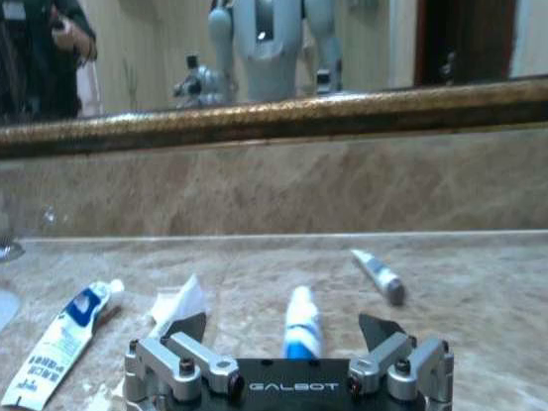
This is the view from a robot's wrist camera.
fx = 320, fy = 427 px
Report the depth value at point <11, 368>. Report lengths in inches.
13.5 in.
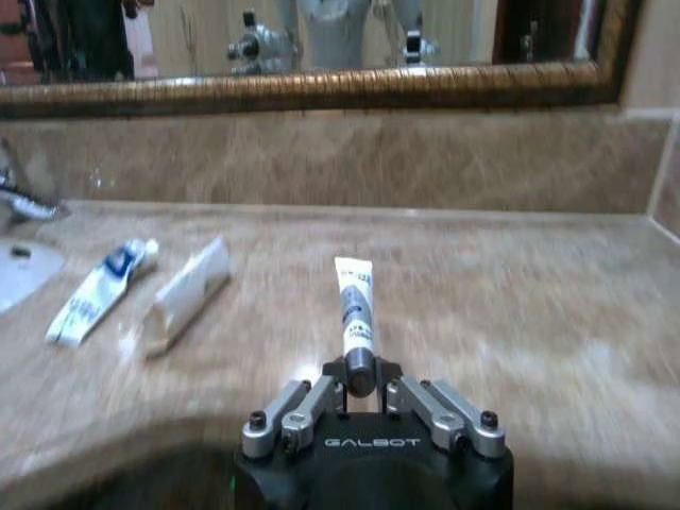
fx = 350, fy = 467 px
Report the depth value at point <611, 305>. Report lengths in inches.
15.4 in.
